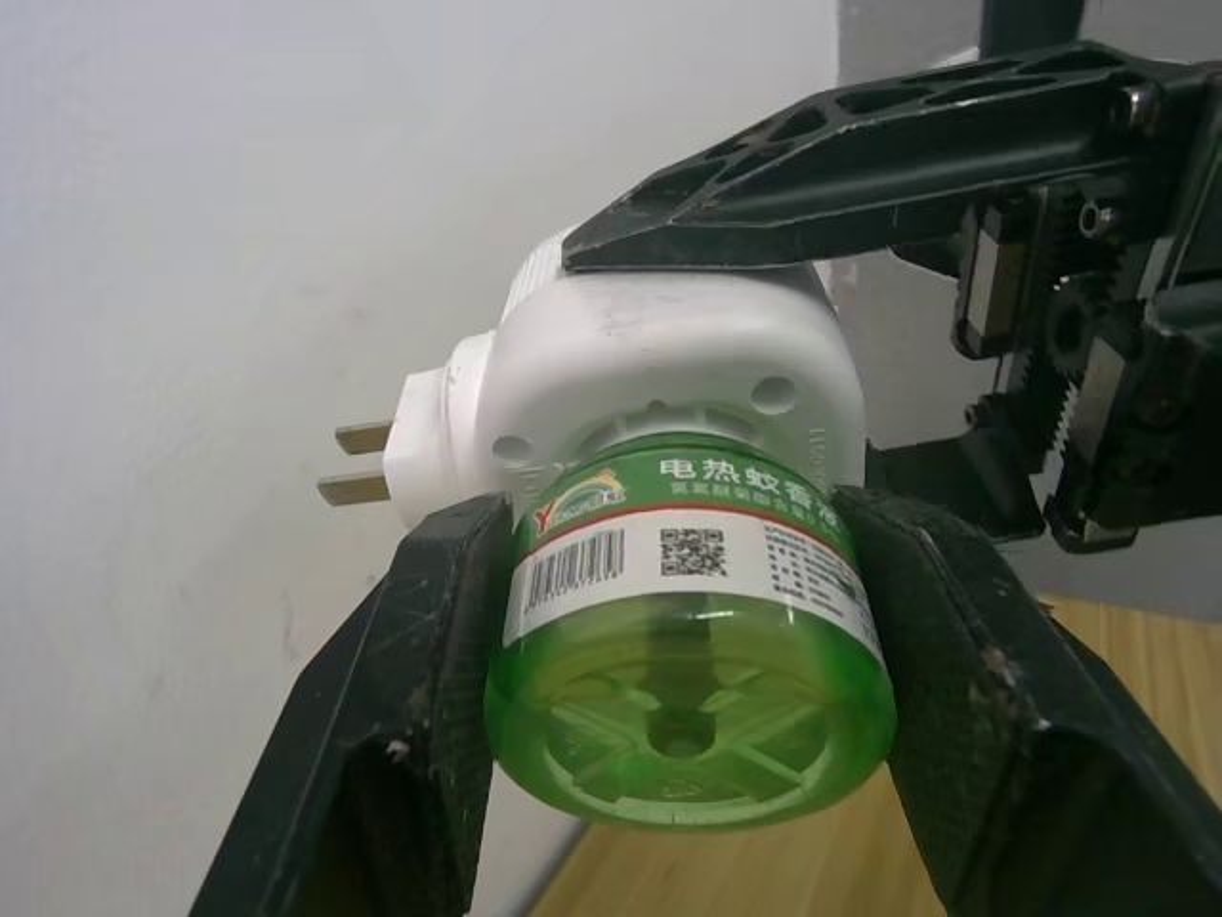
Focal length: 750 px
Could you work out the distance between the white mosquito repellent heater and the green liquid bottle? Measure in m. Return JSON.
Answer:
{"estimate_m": 0.035}
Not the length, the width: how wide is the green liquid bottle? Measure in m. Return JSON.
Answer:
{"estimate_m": 0.037}
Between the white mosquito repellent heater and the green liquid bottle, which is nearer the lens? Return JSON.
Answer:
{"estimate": "green liquid bottle"}
